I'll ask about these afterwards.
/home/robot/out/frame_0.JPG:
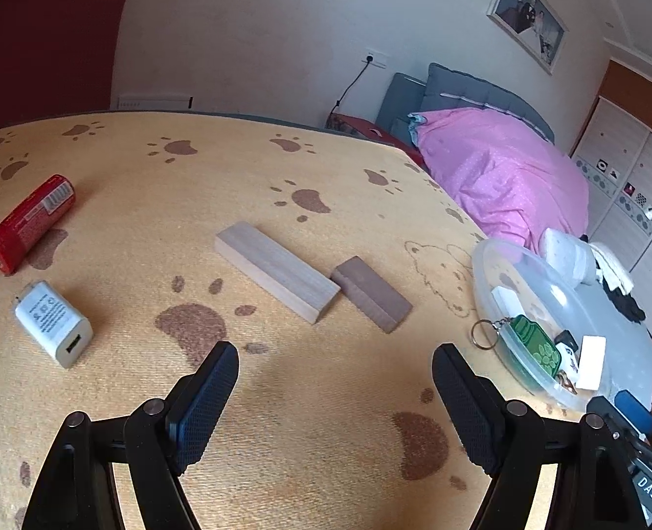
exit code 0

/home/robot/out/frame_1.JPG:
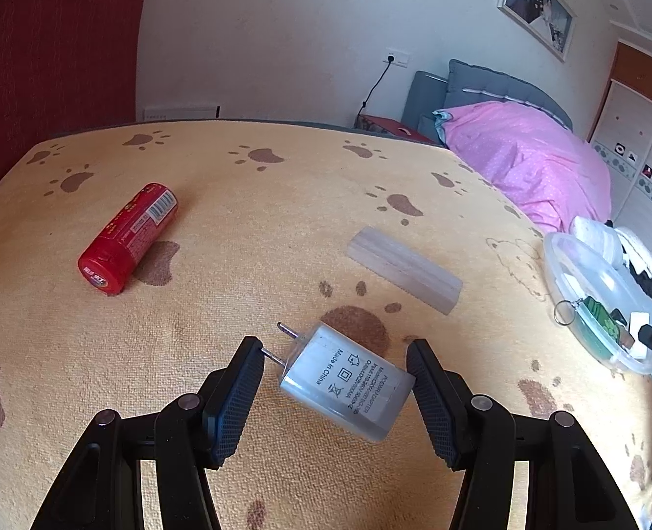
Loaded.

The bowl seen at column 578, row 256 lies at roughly 13.0 in from the camera.
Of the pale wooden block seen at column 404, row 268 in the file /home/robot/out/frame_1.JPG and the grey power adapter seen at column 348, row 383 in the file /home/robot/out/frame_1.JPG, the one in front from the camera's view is the grey power adapter.
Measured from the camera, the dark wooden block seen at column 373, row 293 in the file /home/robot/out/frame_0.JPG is 8.2 in away.
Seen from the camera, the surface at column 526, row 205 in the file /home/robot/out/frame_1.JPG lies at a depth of 41.2 in.
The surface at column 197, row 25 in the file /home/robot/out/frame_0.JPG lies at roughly 39.8 in from the camera.
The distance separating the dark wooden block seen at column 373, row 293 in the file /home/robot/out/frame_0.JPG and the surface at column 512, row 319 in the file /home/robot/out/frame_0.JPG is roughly 4.9 in.
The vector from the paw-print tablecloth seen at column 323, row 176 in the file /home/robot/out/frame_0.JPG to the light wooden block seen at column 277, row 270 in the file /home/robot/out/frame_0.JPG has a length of 7.6 in.
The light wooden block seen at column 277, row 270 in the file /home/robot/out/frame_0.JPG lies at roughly 7.7 in from the camera.
